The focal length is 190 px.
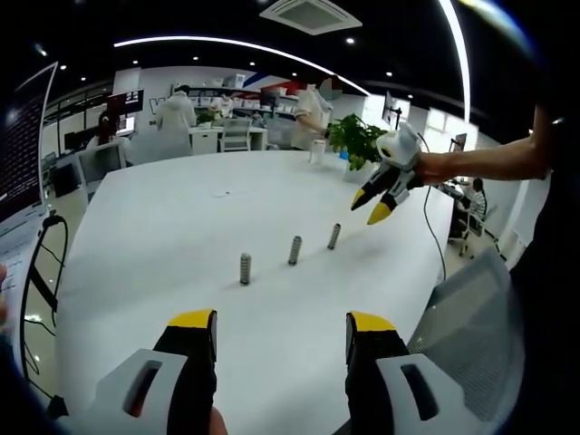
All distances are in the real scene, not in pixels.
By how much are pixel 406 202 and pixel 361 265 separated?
2.098 ft

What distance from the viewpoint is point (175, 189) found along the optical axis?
556 mm

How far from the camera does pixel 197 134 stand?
8.111ft

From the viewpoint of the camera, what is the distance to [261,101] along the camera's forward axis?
358.0cm

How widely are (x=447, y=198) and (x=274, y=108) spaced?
155.38 inches

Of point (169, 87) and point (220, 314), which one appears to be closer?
point (220, 314)

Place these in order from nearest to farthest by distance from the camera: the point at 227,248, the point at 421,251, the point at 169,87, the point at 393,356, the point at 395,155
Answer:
the point at 393,356
the point at 395,155
the point at 227,248
the point at 421,251
the point at 169,87

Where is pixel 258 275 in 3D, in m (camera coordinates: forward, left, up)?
(0.312, 0.044, -0.082)

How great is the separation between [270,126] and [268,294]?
2.85 metres

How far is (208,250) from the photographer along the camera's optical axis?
0.34m

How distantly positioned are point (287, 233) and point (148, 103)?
19.496 ft

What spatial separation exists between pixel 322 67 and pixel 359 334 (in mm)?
5604

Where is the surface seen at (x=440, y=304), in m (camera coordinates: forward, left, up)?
(0.286, -0.338, -0.171)

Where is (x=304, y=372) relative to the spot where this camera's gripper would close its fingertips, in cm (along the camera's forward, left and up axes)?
(6.4, -2.0, -11.7)

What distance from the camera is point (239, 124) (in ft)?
9.07

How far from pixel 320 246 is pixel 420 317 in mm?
260

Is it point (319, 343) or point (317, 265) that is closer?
point (319, 343)

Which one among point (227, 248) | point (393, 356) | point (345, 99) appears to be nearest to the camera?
point (393, 356)

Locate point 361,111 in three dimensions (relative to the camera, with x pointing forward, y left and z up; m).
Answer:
(5.068, -2.469, 3.711)

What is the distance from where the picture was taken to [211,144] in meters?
2.65

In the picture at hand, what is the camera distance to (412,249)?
1.451 ft

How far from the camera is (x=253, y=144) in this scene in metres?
3.16

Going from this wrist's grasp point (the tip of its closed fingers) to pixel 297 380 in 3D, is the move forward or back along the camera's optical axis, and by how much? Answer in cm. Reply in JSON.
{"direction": "forward", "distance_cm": 5.5}

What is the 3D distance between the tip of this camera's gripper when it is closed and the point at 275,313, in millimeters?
153

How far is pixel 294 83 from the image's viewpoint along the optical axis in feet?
16.50

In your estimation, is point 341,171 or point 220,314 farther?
point 341,171

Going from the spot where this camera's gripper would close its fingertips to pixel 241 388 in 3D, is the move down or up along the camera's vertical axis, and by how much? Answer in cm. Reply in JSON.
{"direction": "down", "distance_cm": 12.2}
